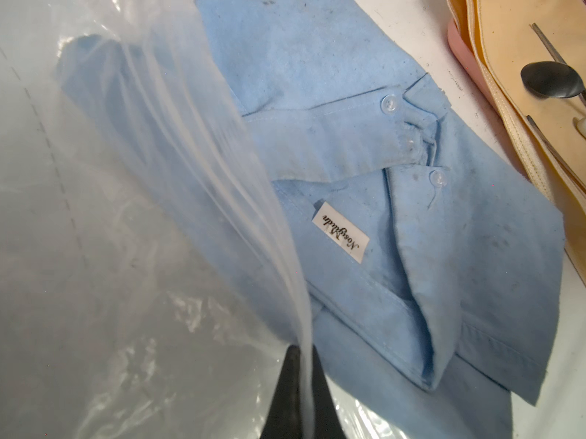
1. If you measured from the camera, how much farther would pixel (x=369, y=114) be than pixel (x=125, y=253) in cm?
3.0
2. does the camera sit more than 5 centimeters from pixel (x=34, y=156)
yes
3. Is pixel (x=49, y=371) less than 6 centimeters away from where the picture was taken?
no
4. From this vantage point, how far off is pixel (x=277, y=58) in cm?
14.4
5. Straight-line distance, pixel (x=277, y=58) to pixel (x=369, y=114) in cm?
6.4
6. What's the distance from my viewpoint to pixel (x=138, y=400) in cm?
11.1
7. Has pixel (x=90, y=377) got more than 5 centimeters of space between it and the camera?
yes
